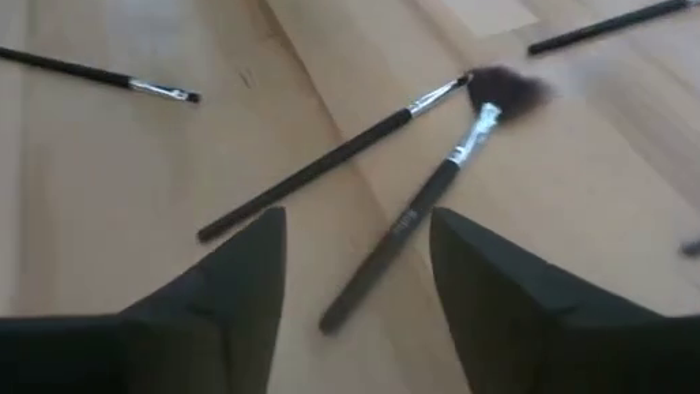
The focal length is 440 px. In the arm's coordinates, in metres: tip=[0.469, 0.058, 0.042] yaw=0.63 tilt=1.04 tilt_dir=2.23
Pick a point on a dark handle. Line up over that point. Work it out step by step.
Dark handle: pixel (371, 270)
Going straight down, the gripper lands at: (359, 303)
Error right in the picture ~ 0.005 m
Error up in the picture ~ 0.012 m
Picture right, in the arm's axes = (cos(yaw), sin(yaw)) = (cos(0.63), sin(0.63)) = (0.808, 0.589)
Picture up, in the arm's axes = (-sin(yaw), cos(yaw)) = (-0.589, 0.808)
Move = error right * picture right + error up * picture up = 0.005 * (0.808, 0.589) + 0.012 * (-0.589, 0.808) = (-0.003, 0.013) m
New position = tip + move = (0.469, 0.058) + (-0.003, 0.013) = (0.466, 0.071) m
Distance to move = sqrt((-0.003)**2 + 0.013**2) = 0.013 m
Lined up before the move (within 0.02 m)? 0.013 < 0.02, so yes
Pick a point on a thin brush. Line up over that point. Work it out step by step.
Thin brush: pixel (398, 120)
Going straight down, the gripper lands at: (359, 303)
Error right in the picture ~ 0.022 m
Error up in the picture ~ 0.082 m
Picture right, in the arm's axes = (cos(yaw), sin(yaw)) = (cos(0.63), sin(0.63)) = (0.808, 0.589)
Picture up, in the arm's axes = (-sin(yaw), cos(yaw)) = (-0.589, 0.808)
Move = error right * picture right + error up * picture up = 0.022 * (0.808, 0.589) + 0.082 * (-0.589, 0.808) = (-0.031, 0.079) m
New position = tip + move = (0.469, 0.058) + (-0.031, 0.079) = (0.438, 0.137) m
Distance to move = sqrt((-0.031)**2 + 0.079**2) = 0.085 m
Lined up before the move (within 0.02 m)? 0.085 >= 0.02, so no
